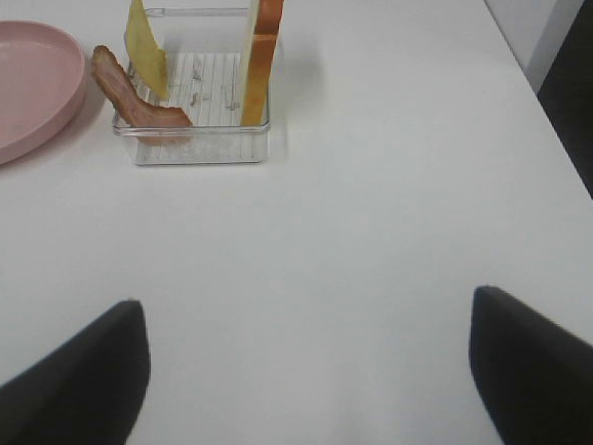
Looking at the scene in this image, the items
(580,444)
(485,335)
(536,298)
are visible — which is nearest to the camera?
(580,444)

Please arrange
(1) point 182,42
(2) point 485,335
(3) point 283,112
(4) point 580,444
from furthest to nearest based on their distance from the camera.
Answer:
(1) point 182,42 → (3) point 283,112 → (2) point 485,335 → (4) point 580,444

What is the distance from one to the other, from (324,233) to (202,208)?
0.107 metres

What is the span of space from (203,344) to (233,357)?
24mm

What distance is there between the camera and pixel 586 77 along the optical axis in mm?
1787

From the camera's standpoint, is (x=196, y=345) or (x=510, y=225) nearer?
(x=196, y=345)

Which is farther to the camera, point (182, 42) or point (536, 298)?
point (182, 42)

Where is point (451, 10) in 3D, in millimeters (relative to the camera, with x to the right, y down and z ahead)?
(194, -265, 631)

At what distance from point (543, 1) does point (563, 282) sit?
322 mm

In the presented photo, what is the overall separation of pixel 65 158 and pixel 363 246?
0.283m

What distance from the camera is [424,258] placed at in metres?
0.413

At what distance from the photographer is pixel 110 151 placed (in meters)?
0.479

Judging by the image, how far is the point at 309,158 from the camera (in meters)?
0.478

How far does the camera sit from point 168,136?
436 millimetres

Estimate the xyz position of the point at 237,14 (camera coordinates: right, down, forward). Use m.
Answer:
(-0.063, -0.224, 0.544)

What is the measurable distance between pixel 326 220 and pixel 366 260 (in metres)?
0.050

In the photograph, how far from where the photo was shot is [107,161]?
47.1 centimetres

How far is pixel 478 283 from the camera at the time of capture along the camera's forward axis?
0.401m

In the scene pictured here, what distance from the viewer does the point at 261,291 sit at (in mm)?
393

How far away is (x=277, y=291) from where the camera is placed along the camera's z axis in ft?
1.290

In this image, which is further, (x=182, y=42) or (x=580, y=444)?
(x=182, y=42)

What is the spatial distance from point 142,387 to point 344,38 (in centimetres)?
54.6

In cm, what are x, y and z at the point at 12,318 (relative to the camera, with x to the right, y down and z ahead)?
(-20.4, 6.9, 37.9)
